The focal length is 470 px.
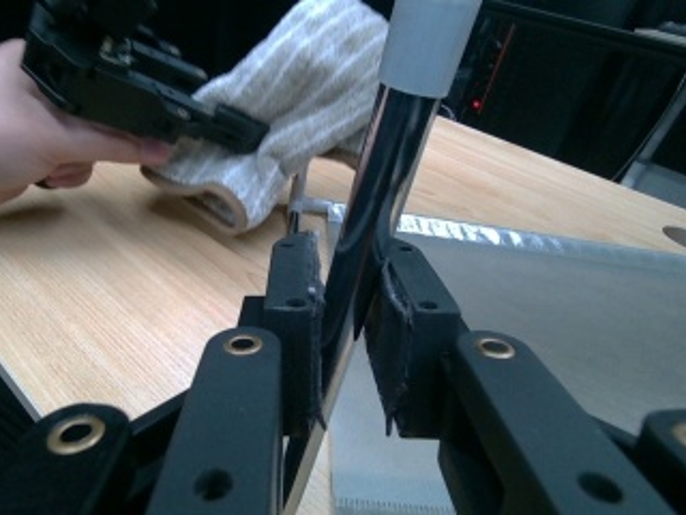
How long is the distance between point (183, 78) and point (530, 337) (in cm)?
27.2

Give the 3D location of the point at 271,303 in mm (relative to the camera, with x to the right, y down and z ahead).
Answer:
(-12, 8, 78)

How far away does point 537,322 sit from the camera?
317 millimetres

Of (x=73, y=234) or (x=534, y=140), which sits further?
(x=534, y=140)

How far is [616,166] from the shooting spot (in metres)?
1.68

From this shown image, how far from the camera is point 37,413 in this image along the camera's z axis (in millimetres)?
194

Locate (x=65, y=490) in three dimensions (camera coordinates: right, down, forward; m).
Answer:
(-0.029, 0.025, 0.047)

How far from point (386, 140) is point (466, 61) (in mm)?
2067

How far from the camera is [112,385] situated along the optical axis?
21.1cm

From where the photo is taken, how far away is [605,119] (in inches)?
65.45

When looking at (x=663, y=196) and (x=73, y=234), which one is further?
(x=663, y=196)

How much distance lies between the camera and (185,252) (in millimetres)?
303

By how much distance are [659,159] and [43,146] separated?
182.0 cm

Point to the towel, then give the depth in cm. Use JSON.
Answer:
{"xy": [301, 97], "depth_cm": 29.1}

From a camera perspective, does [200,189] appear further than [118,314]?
Yes

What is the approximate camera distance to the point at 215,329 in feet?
0.83

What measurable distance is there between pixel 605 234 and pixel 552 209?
52 millimetres

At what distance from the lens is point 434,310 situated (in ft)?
0.26
